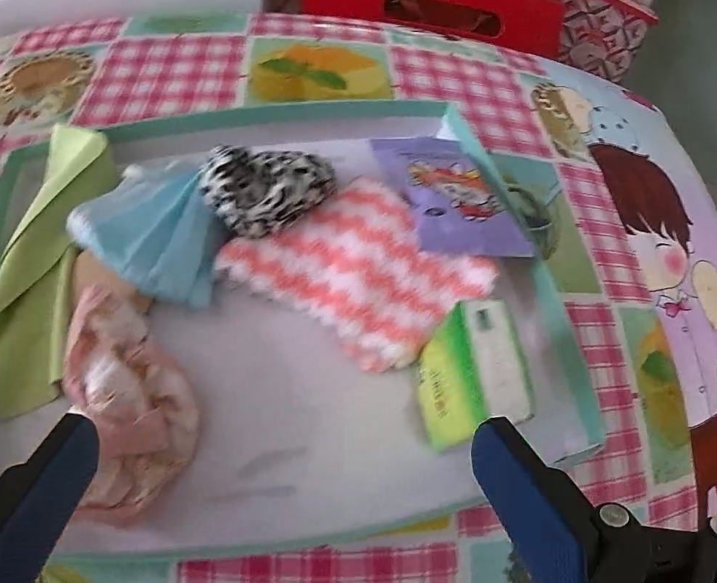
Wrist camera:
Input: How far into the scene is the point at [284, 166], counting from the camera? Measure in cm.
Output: 18.6 cm
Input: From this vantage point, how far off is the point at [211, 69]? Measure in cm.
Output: 30.7 cm
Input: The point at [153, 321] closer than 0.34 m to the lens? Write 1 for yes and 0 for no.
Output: 1
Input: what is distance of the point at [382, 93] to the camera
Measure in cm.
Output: 32.1 cm
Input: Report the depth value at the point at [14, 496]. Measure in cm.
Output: 6.0 cm
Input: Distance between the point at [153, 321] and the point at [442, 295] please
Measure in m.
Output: 0.138 m
